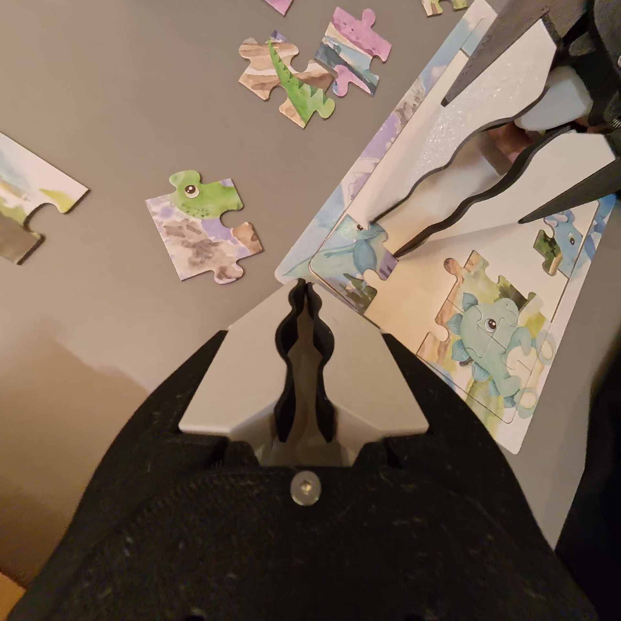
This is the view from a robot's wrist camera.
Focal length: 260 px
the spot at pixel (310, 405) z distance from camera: 15.1 centimeters
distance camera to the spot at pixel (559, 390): 20.8 centimeters
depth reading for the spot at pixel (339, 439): 7.6 centimeters
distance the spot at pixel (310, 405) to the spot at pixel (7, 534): 14.0 centimeters
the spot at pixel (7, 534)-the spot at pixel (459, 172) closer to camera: The spot at pixel (7, 534)
